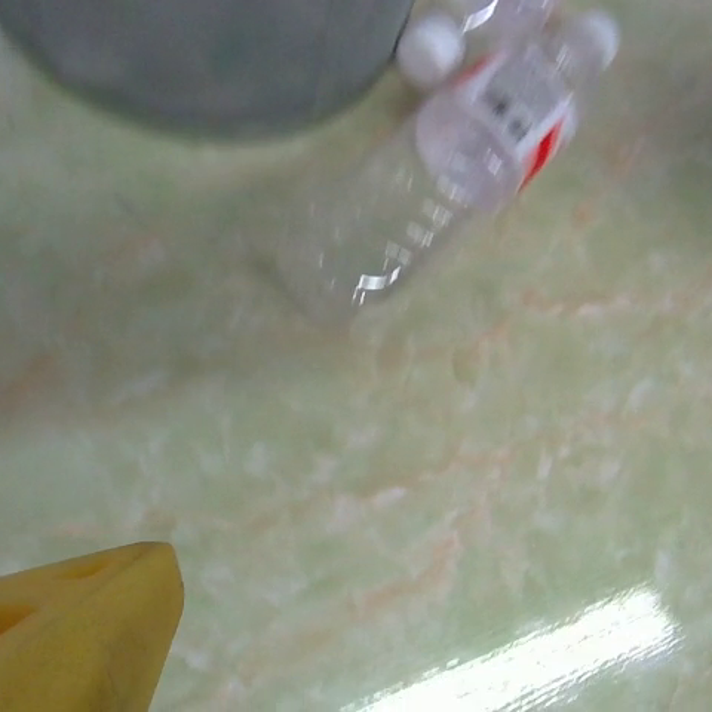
The bottle seen at (x=490, y=129) has a depth from the camera of two hundred sixty-four millimetres.
The length of the bottle seen at (x=490, y=129) is about two hundred thirty millimetres.
From the image, the width of the bottle seen at (x=490, y=129) is estimated at sixty-one millimetres.
